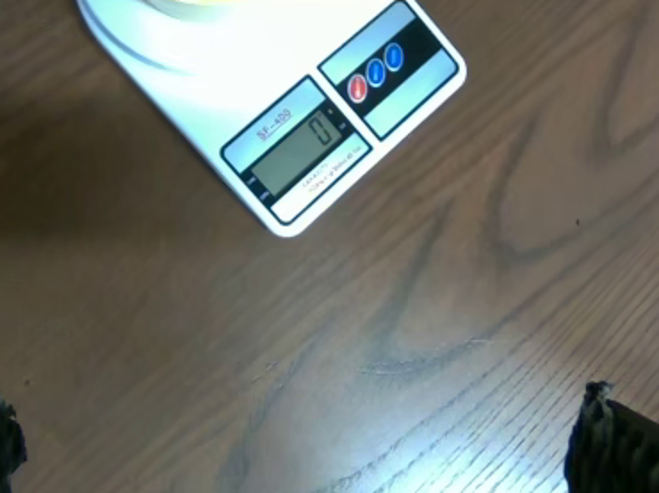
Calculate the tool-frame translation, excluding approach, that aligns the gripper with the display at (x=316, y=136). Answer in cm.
right 1.0 cm; down 2.4 cm

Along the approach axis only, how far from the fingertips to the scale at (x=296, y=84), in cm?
25.0 cm

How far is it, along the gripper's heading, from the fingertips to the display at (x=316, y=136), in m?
0.238 m

